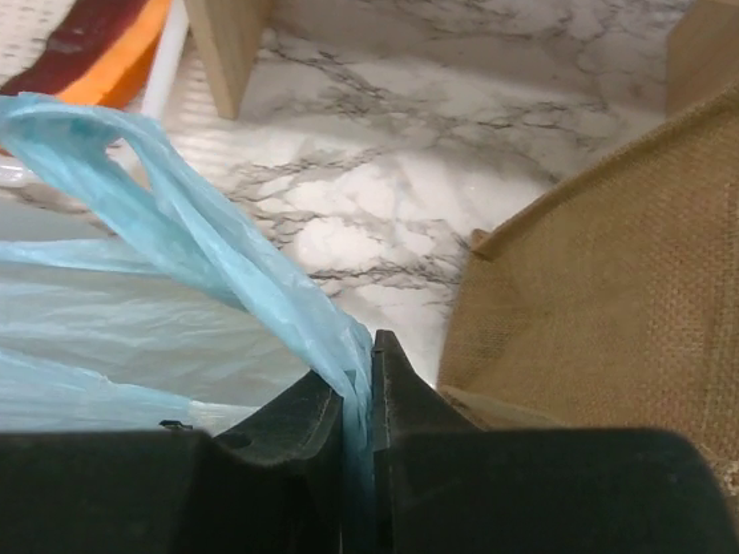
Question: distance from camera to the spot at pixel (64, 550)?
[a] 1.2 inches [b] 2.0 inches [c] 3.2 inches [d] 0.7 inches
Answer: [a] 1.2 inches

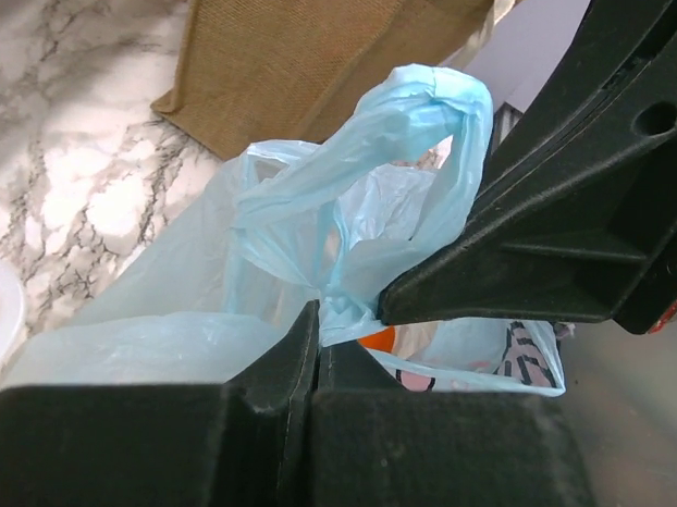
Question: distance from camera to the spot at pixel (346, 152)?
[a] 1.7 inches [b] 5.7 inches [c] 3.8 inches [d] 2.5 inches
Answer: [c] 3.8 inches

